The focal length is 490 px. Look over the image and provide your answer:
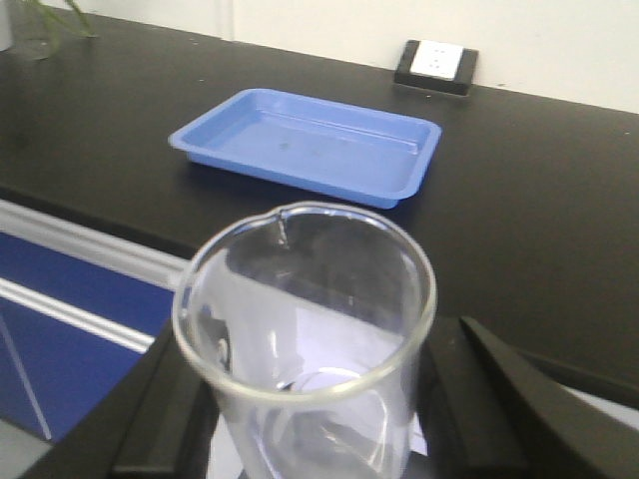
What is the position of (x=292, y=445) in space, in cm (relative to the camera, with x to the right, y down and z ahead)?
(-0.5, 4.3, 9.6)

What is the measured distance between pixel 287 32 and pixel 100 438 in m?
1.161

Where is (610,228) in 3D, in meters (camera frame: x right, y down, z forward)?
(0.347, 0.005, 0.597)

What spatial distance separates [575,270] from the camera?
1.711 feet

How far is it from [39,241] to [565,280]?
25.12 inches

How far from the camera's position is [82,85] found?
0.868 meters

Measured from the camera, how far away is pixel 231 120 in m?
0.761

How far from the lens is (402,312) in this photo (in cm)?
11.6

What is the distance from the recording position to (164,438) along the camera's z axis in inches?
2.98

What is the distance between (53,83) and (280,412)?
94.3 cm

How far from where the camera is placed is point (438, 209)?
0.606 meters

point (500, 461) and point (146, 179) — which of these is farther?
point (146, 179)

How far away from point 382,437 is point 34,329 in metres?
0.848

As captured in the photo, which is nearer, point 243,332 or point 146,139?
point 243,332

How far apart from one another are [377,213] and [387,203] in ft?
0.054

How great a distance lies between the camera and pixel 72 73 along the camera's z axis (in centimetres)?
91.8

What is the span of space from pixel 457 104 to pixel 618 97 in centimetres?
31.3

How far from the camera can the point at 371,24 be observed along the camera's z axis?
3.471 feet

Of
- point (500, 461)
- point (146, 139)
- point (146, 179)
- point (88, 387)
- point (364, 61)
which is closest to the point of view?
point (500, 461)

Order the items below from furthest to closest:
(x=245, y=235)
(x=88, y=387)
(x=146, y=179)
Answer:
(x=88, y=387), (x=146, y=179), (x=245, y=235)

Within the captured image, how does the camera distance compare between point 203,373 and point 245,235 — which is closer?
point 203,373

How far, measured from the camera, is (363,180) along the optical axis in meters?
0.652

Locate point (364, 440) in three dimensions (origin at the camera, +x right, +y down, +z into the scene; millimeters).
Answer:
(9, 45, 103)
